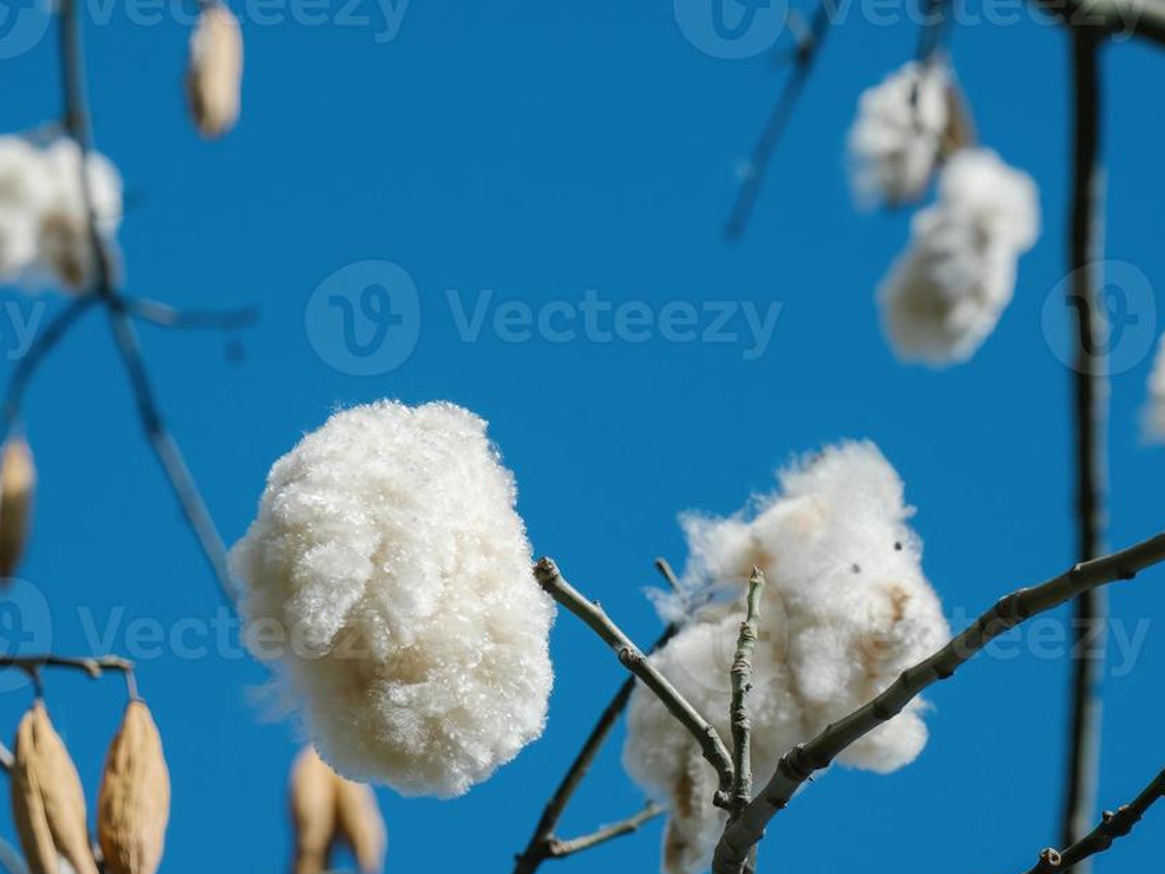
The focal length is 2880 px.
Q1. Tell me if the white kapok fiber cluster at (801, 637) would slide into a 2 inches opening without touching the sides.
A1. Nope

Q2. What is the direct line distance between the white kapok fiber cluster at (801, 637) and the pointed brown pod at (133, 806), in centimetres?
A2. 29.5 centimetres

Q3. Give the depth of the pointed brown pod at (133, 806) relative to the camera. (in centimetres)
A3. 123.6 centimetres

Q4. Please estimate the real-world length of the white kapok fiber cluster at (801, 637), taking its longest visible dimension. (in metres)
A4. 0.189 metres

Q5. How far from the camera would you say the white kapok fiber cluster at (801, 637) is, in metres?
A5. 1.183 metres

